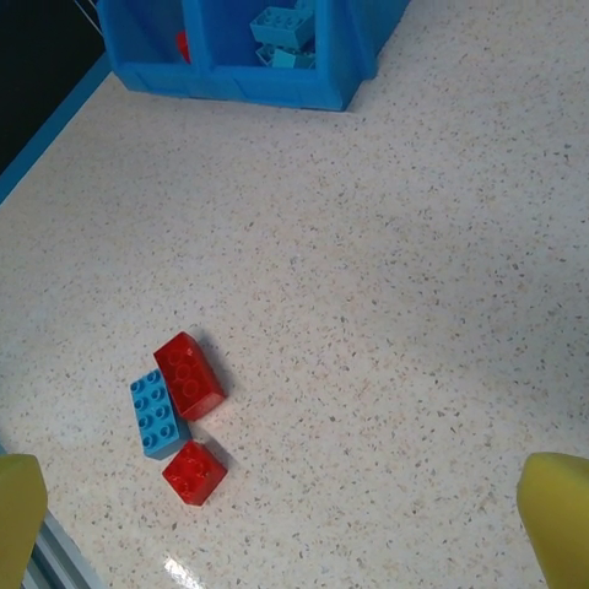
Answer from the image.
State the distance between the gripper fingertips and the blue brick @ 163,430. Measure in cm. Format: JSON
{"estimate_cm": 28.2}

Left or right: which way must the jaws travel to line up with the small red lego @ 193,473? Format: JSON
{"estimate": "left"}

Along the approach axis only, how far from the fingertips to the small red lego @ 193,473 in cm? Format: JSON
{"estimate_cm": 17.6}

